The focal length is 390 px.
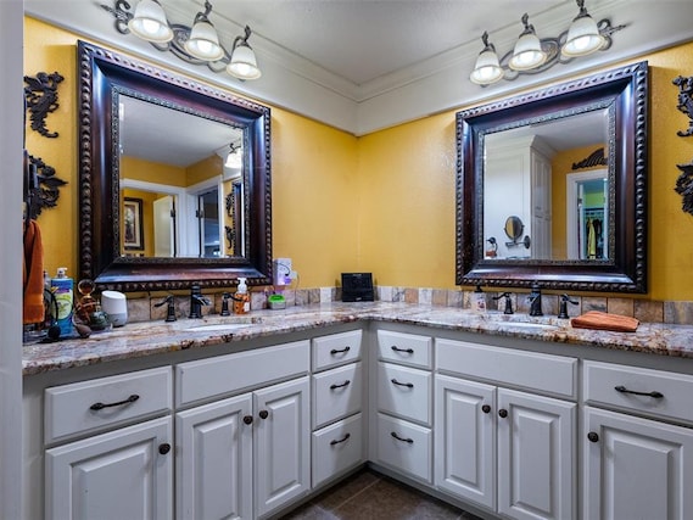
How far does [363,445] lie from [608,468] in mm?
1115

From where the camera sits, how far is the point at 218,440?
1.46m

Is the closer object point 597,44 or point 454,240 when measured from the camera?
point 597,44

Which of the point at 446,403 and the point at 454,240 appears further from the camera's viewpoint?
the point at 454,240

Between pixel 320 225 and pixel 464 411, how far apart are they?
147 centimetres

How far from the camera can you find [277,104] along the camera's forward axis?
2354 mm

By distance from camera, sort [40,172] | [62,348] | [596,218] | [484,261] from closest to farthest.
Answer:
[62,348] → [40,172] → [596,218] → [484,261]

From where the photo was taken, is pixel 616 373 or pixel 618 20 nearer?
pixel 616 373

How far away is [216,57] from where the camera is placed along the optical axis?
1.82 m

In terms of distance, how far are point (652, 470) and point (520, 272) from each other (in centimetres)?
105

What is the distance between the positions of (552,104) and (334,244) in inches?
60.4

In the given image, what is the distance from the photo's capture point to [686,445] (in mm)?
1178

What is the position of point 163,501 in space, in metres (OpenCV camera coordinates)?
(-0.61, 0.80, 1.32)

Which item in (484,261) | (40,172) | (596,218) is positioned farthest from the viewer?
(484,261)

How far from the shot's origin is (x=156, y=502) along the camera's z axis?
130 centimetres

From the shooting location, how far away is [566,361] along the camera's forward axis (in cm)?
141

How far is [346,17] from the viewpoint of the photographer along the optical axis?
1977 mm

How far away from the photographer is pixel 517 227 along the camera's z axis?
2107 millimetres

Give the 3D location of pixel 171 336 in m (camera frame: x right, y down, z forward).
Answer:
(-0.63, 0.27, 1.42)

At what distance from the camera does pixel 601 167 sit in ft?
5.96

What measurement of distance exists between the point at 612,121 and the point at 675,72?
0.28 metres

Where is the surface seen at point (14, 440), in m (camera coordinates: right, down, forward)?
(-0.80, 0.43, 0.97)

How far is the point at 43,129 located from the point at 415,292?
6.67ft
